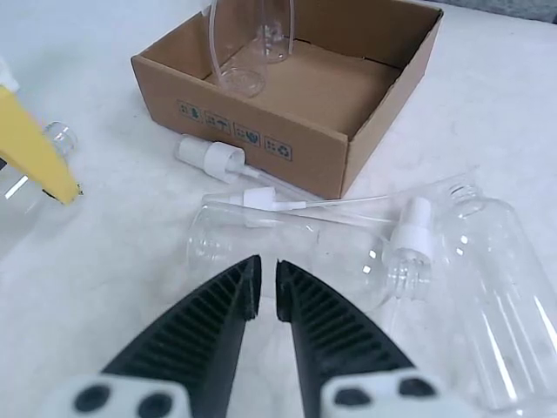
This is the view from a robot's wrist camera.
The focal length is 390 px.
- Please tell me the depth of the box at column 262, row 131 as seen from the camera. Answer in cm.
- Roughly 22.9 cm
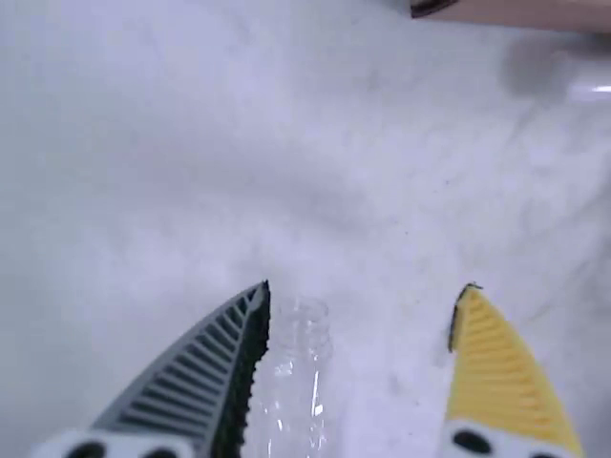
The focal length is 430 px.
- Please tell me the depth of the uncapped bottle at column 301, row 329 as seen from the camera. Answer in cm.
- Roughly 17.4 cm
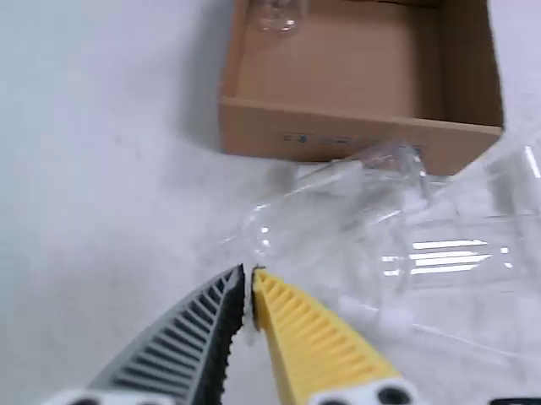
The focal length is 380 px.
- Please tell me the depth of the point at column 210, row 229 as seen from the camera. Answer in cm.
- Roughly 22.4 cm
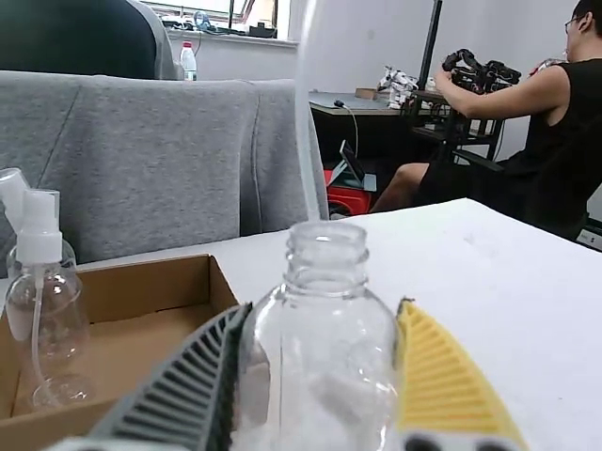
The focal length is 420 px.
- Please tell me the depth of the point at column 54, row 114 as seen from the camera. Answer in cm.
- Roughly 40.8 cm
